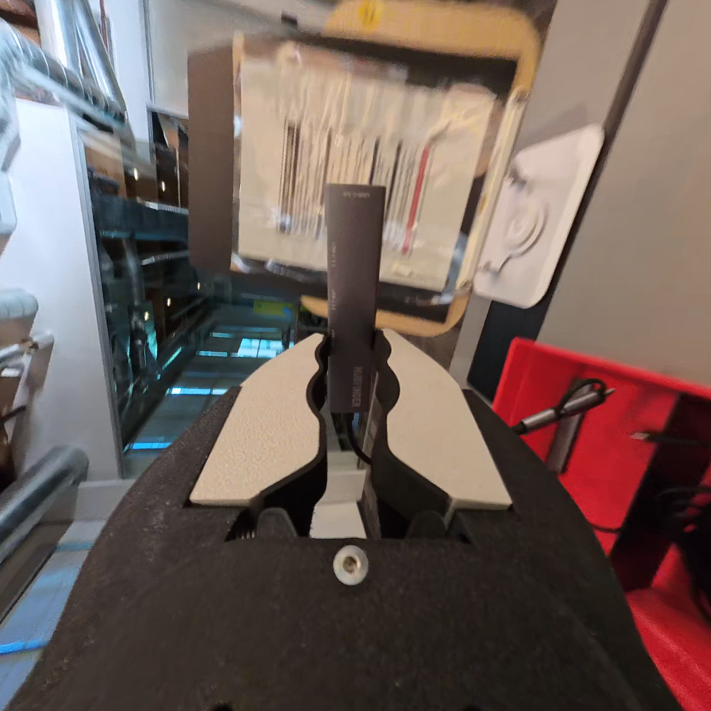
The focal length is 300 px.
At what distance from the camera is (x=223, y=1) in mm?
2800

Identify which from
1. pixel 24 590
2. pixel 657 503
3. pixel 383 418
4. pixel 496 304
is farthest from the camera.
pixel 24 590

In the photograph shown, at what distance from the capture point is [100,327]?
2.362 metres

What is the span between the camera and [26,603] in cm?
222.1

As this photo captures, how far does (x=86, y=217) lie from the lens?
83.44 inches

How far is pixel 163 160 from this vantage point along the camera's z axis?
3281mm

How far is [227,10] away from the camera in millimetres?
2877

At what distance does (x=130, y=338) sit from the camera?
12.008 ft

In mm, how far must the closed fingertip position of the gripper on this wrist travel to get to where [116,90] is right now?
3786

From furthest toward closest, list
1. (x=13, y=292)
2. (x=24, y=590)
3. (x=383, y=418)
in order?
(x=24, y=590)
(x=13, y=292)
(x=383, y=418)

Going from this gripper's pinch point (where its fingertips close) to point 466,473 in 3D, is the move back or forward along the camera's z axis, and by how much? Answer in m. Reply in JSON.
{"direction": "back", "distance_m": 0.075}

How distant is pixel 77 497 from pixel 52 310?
1.686 m

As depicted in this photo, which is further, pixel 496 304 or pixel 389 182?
pixel 496 304

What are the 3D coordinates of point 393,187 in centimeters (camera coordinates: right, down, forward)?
(4.6, -20.5, 36.4)

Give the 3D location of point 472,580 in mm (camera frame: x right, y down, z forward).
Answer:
(19, 36, 48)

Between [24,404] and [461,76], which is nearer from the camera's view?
[461,76]

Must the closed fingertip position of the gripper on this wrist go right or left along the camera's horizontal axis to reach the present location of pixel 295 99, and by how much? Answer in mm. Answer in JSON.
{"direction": "left", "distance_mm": 68}

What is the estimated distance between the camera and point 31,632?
207.9cm

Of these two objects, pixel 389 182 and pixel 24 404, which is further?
pixel 24 404

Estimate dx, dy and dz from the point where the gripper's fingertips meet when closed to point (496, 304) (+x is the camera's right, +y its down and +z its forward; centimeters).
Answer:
(24.4, -7.9, 37.3)

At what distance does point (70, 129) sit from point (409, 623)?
302.1cm

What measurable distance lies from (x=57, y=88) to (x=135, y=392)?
116.82 inches

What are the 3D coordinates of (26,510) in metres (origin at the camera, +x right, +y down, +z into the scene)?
(-2.313, 1.089, 2.097)

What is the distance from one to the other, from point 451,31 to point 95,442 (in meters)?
3.567

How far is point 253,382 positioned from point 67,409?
11.274 feet

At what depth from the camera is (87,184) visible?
6.834ft

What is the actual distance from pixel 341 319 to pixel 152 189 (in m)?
5.663
